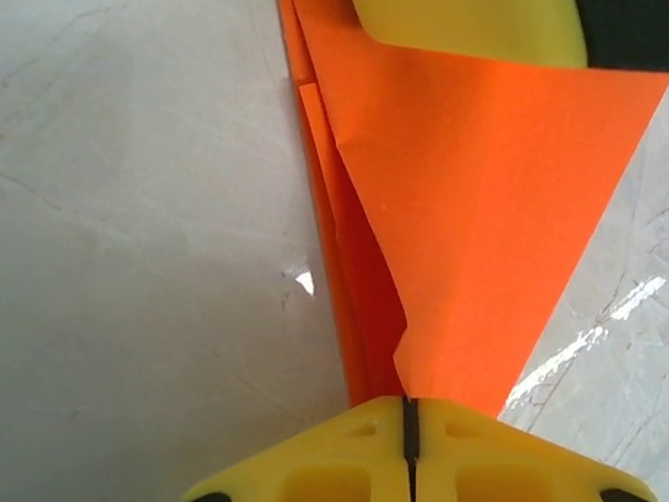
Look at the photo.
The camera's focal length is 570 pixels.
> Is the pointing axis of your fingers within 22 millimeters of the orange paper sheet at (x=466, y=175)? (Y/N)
N
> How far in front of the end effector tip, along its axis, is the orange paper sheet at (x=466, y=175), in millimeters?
26 millimeters
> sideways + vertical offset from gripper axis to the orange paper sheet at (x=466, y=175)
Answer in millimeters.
right 10 millimeters; up 34 millimeters
